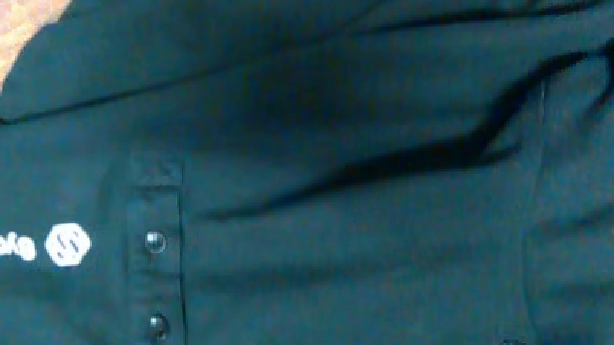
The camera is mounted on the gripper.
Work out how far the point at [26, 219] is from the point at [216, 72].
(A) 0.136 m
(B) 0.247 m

A

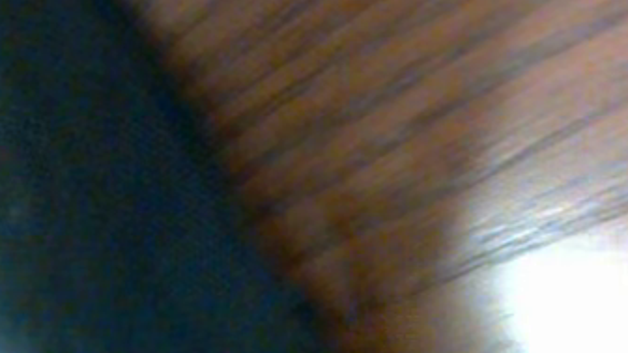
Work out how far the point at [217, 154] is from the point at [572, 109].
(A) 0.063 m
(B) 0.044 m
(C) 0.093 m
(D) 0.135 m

B

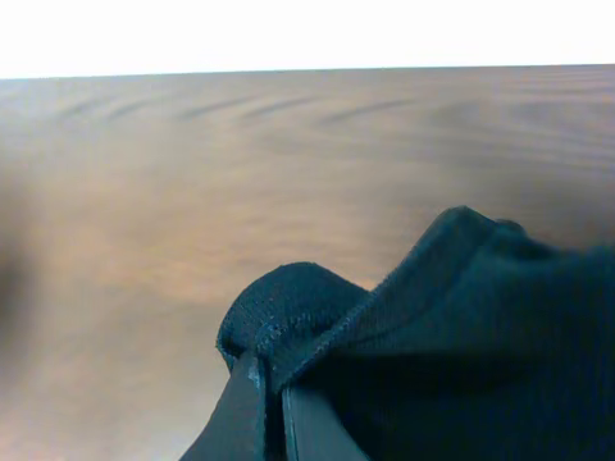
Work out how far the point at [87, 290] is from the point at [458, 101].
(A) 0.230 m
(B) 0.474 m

B

